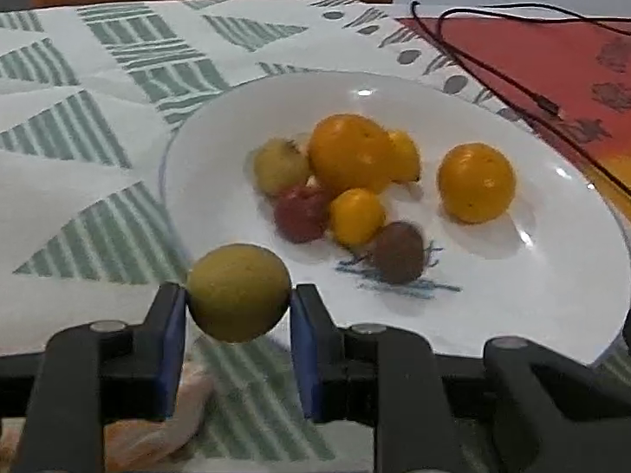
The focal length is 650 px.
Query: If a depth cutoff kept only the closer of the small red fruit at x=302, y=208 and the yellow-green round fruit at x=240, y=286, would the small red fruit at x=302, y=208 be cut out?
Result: yes
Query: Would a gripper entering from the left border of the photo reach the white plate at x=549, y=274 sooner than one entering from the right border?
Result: no
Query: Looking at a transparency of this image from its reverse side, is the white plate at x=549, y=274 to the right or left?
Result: left
